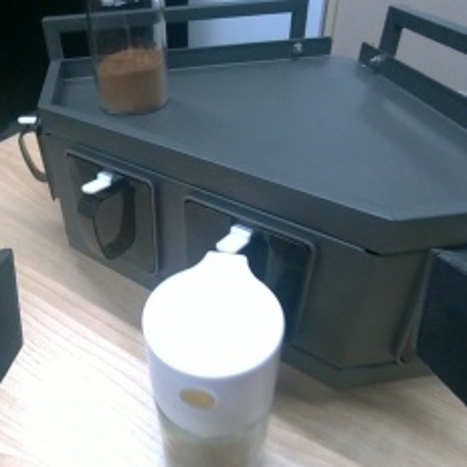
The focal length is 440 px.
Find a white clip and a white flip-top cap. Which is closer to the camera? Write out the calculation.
White clip: pixel (229, 245), depth ≈ 25.1 cm
White flip-top cap: pixel (211, 314), depth ≈ 19.9 cm
Compare the depths: 19.9 < 25.1
Closer: white flip-top cap
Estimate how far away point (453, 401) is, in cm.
30.1
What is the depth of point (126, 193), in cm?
31.5
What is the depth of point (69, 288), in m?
0.412
